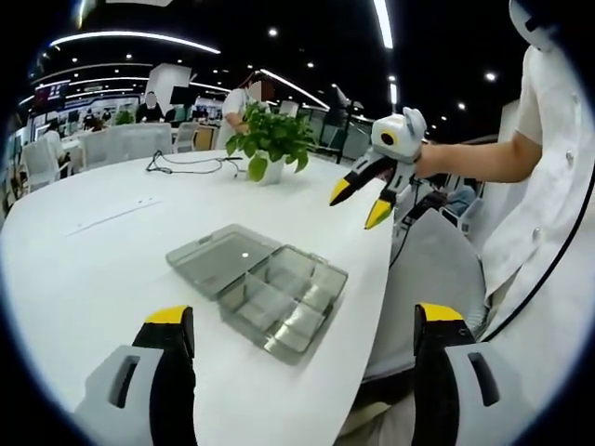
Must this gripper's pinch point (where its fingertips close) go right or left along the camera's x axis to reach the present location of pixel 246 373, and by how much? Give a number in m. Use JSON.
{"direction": "left", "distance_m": 0.063}

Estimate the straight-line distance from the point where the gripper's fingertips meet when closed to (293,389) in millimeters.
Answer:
127

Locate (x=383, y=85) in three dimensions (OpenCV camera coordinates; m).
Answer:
(1.894, -3.164, 3.451)

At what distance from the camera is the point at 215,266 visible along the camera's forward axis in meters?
0.27

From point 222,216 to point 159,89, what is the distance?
5456 millimetres

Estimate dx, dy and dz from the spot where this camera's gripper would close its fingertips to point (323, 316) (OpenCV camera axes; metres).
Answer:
(0.022, 0.050, 0.091)

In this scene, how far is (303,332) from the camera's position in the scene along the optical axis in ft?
0.75

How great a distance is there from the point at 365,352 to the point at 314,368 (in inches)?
3.03

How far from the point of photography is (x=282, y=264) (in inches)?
12.80

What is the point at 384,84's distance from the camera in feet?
11.03

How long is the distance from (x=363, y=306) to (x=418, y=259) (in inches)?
7.11

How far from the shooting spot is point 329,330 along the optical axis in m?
0.24

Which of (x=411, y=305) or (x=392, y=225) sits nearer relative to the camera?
(x=411, y=305)

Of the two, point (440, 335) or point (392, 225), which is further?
point (392, 225)

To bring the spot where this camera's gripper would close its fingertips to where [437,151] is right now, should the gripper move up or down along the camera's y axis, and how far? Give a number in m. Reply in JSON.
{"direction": "up", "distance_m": 0.187}

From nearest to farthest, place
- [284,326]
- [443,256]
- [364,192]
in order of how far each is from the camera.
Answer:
[284,326] → [443,256] → [364,192]

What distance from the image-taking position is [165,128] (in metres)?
0.89

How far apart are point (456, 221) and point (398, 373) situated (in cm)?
235.3

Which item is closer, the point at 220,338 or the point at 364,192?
the point at 220,338

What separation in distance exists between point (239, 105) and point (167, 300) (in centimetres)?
159.3

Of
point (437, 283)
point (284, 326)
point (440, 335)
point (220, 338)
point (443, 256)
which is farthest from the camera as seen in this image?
point (443, 256)

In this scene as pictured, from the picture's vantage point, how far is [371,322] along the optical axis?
26.4 cm

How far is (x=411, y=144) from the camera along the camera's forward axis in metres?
0.24

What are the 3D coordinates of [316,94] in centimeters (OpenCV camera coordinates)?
(41.2, -357.8, 463.9)

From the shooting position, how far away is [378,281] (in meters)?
0.37

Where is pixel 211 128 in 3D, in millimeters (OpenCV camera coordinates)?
(-2194, -2276, 4021)

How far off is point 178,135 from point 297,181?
7.630 feet
